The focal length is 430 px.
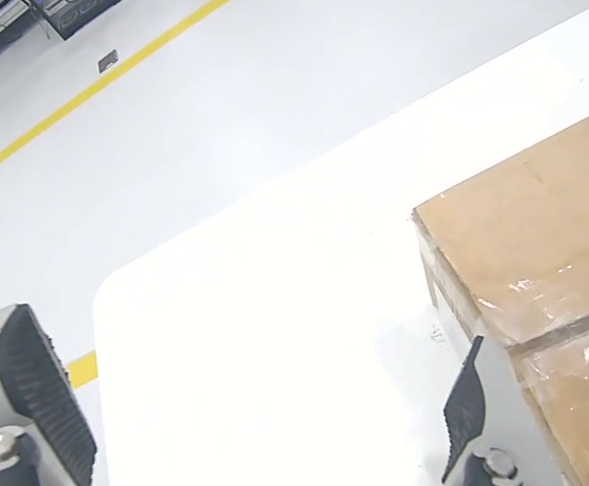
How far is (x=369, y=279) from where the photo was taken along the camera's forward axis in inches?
18.51

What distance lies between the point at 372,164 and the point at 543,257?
1.029 feet

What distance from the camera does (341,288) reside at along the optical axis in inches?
18.68

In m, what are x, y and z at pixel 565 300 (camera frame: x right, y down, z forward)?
(0.142, 0.030, 0.231)

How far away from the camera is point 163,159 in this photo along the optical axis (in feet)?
5.505

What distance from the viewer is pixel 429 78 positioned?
1.427m

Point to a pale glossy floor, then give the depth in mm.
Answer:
(330,65), 1615 mm

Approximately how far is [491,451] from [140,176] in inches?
68.45

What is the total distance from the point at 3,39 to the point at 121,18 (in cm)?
116.7

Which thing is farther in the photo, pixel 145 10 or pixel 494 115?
pixel 145 10

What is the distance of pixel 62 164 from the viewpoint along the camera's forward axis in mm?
1913

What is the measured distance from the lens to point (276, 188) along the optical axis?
1.892ft

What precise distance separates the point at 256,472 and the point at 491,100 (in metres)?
0.484

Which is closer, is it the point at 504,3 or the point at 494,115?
the point at 494,115

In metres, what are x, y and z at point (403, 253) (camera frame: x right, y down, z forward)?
(0.115, 0.012, 0.473)

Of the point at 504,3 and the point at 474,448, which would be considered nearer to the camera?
the point at 474,448

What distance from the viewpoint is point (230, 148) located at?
1578 millimetres

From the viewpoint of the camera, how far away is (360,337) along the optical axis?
1.445 ft
